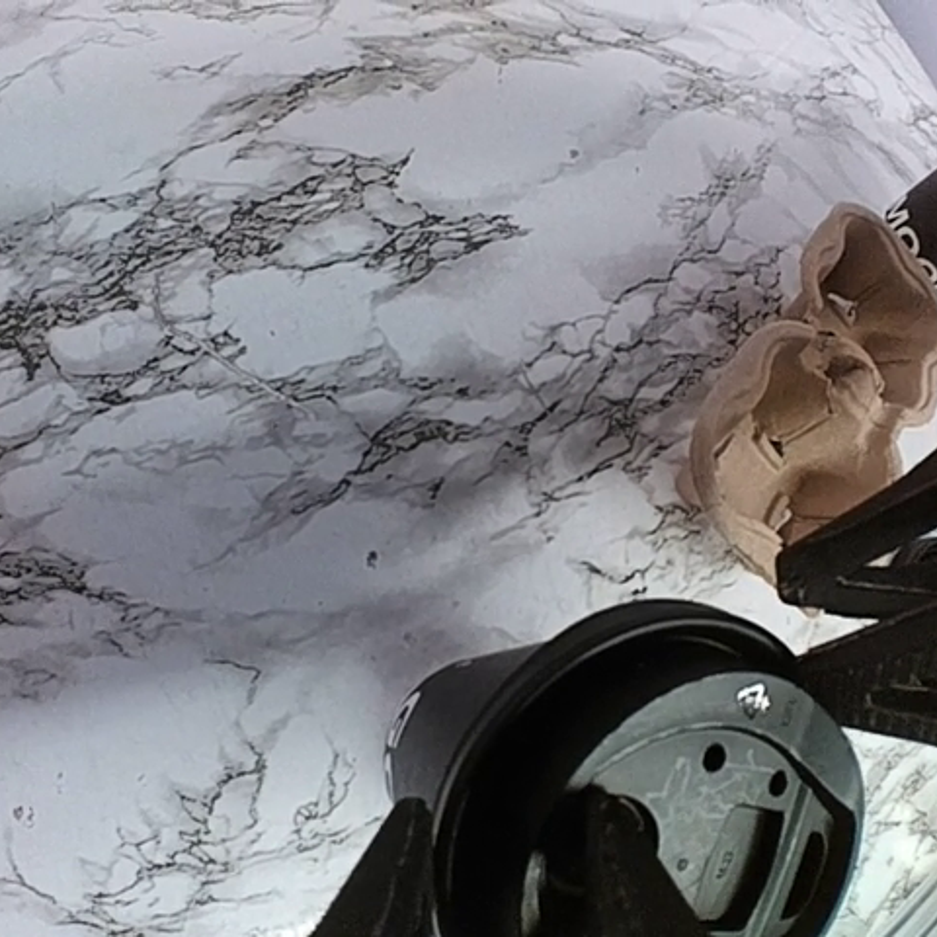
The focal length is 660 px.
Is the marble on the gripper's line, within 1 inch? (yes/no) no
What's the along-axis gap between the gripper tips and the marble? approximately 6 inches
